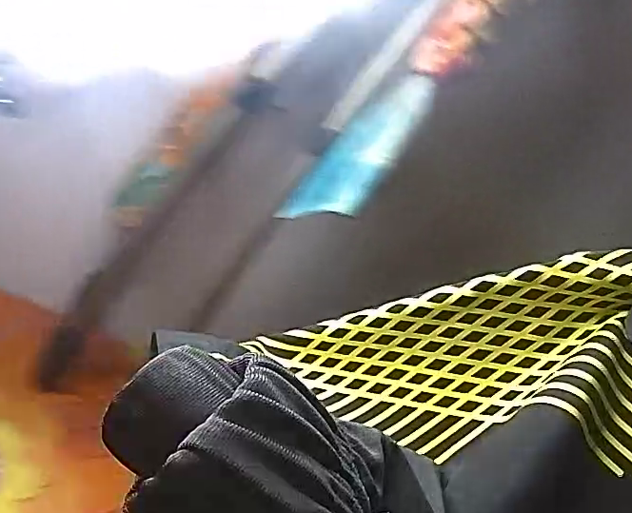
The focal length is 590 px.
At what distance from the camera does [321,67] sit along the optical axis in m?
0.347

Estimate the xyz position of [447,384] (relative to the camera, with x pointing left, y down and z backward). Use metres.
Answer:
(-0.040, 0.038, -0.170)

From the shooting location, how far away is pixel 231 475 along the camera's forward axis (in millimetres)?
82

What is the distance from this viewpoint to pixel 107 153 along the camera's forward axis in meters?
0.398

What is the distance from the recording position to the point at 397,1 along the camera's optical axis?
1.097ft

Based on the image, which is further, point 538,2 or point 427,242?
point 427,242

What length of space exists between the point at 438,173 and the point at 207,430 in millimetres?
435

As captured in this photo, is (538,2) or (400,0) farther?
(538,2)

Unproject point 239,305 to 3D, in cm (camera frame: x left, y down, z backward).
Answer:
(6.8, 4.3, -51.5)

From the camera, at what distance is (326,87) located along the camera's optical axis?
35.7 cm

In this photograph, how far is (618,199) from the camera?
549 millimetres

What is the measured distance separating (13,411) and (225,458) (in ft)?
1.088

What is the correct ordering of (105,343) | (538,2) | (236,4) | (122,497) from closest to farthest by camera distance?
(236,4), (122,497), (538,2), (105,343)

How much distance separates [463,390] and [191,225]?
33.2 cm

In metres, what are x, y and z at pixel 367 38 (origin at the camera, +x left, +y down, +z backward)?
(-0.030, -0.136, -0.342)

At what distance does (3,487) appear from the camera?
0.959 feet

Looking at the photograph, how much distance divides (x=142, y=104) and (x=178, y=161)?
6.8 cm

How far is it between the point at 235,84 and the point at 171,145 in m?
0.062

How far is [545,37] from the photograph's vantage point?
0.441 m

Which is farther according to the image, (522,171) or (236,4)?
(522,171)

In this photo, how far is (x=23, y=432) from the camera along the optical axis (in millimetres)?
337

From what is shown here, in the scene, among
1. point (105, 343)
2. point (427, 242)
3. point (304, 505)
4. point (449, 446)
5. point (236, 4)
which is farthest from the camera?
point (427, 242)

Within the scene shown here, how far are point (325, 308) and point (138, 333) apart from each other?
172mm
